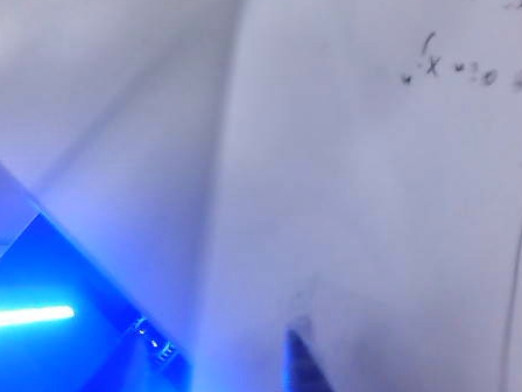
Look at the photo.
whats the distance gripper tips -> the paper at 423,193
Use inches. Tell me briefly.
About 2.4 inches from the paper at 423,193.
